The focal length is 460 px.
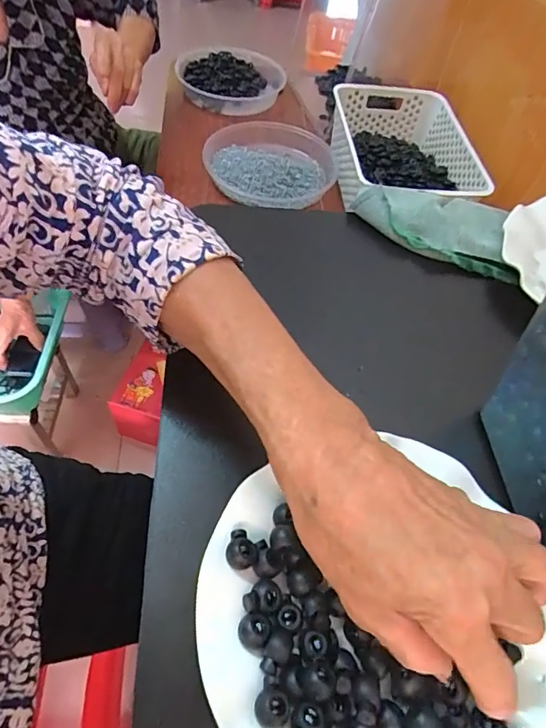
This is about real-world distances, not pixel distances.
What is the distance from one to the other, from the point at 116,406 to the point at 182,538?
0.82 metres

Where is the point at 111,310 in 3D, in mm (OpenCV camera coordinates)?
(-406, -135, 1164)

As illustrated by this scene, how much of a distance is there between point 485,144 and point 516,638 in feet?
3.40

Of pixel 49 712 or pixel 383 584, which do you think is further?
pixel 49 712

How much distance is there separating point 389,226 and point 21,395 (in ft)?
2.54

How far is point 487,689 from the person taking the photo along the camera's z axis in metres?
0.18

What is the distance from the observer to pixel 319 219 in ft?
1.53

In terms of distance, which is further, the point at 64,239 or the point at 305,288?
the point at 305,288

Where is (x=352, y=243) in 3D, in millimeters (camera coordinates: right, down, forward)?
(80, -121, 463)

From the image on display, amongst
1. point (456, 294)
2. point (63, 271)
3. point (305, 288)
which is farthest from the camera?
point (305, 288)

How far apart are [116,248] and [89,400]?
104.7 cm

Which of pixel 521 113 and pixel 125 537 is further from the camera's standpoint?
pixel 521 113

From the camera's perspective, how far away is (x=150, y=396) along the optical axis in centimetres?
104.9

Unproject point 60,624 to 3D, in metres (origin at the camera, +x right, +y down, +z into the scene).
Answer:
(-0.206, 0.253, 0.449)

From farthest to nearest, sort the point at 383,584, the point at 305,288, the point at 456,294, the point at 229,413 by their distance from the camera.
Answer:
1. the point at 305,288
2. the point at 456,294
3. the point at 229,413
4. the point at 383,584

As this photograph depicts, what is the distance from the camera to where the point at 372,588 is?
0.18 meters

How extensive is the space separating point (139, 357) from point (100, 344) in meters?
0.18

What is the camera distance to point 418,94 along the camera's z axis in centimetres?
85.9

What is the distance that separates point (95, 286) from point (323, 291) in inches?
11.16

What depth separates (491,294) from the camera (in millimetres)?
432

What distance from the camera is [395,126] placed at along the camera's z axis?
2.968ft

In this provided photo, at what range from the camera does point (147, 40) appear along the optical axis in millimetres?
873

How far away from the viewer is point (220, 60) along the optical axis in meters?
1.13
